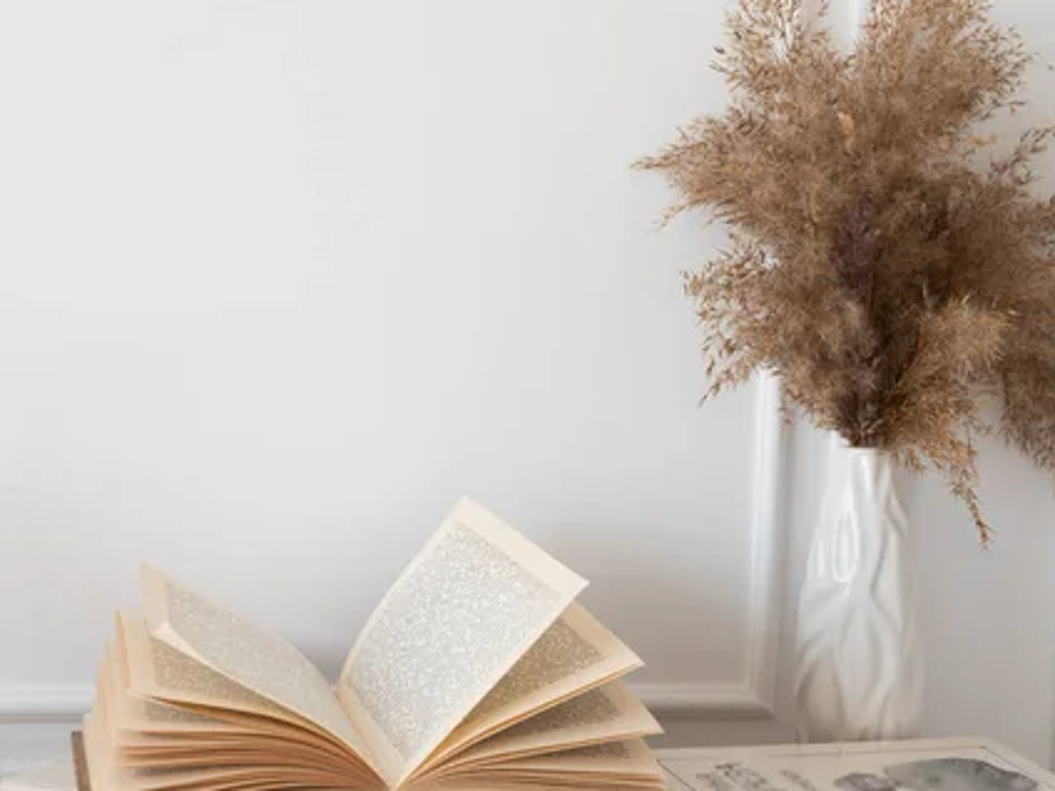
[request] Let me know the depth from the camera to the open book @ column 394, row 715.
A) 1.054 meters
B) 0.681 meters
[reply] A
